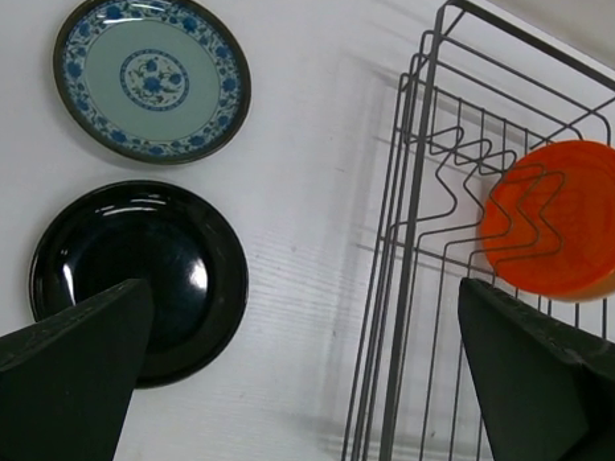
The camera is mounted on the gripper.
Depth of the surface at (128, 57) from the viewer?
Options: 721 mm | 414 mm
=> 414 mm
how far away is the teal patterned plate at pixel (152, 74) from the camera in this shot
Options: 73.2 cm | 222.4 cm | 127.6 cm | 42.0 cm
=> 42.0 cm
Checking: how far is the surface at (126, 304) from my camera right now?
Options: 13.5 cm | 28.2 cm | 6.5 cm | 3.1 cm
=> 13.5 cm
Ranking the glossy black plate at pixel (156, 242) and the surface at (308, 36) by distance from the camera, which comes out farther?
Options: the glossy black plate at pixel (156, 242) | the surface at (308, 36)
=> the surface at (308, 36)
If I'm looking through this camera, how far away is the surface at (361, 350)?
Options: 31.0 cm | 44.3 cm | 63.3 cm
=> 44.3 cm
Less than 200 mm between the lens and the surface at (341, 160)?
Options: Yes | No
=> No
